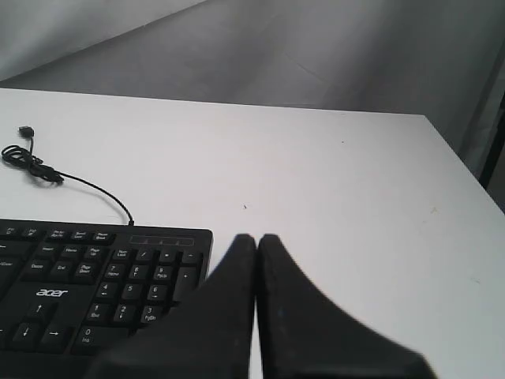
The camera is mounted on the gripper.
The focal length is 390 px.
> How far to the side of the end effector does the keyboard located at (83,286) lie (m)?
left by 0.138
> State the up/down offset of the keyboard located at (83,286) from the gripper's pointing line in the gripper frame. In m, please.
down by 0.125
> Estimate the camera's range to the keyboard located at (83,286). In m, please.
0.321
